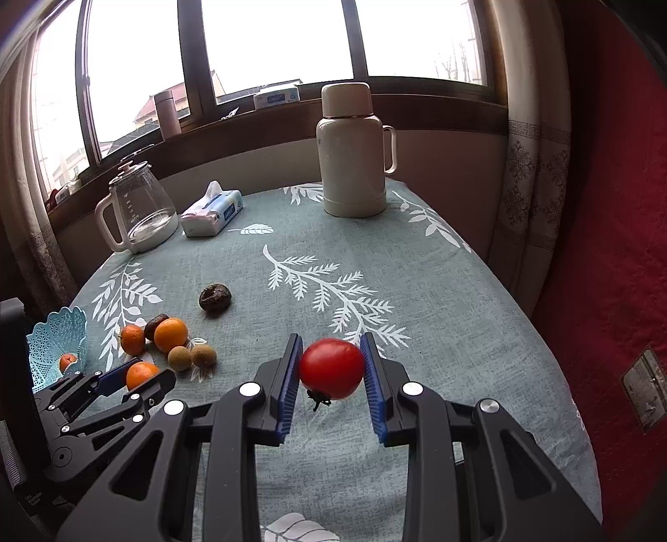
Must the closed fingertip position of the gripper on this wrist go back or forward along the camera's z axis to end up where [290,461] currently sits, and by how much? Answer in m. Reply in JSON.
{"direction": "forward", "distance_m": 0.029}

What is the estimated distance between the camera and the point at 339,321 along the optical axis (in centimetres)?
27.5

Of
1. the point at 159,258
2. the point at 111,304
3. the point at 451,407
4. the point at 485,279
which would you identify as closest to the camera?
the point at 451,407

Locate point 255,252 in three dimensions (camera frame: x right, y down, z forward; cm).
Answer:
(-12.1, -3.6, 39.7)

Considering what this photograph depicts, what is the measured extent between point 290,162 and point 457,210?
23.91 inches

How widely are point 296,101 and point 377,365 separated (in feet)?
2.379

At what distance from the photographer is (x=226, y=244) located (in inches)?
16.80

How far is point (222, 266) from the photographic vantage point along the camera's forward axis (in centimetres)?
38.1

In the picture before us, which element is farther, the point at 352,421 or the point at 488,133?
the point at 488,133

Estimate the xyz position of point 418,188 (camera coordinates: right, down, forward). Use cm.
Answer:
(28.9, -28.7, 78.2)

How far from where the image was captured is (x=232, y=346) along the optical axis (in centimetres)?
26.1

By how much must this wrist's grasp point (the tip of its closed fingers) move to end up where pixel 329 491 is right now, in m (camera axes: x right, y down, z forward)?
(-0.002, 0.119, 0.007)

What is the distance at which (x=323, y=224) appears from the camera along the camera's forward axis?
444mm

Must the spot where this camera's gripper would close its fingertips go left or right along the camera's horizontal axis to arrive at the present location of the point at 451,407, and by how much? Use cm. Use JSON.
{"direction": "right", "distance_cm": 3.7}

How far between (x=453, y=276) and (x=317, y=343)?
0.833ft

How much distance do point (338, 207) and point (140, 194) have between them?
452 mm

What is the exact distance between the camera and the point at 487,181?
2.556 ft

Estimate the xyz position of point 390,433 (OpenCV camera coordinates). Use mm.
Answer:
(17, 45, 62)

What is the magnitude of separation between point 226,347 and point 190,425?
0.216 m

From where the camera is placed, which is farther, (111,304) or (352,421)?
(111,304)

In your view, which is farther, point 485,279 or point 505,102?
point 505,102

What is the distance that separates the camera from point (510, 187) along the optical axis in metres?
0.725

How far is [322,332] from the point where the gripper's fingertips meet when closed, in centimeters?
13.8

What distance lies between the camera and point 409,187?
77.9 cm

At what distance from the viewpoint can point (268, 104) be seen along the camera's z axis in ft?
1.921

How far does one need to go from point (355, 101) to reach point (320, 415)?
43.9 cm

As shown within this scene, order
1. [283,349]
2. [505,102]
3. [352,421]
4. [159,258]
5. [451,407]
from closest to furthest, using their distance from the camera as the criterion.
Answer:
1. [451,407]
2. [352,421]
3. [283,349]
4. [159,258]
5. [505,102]
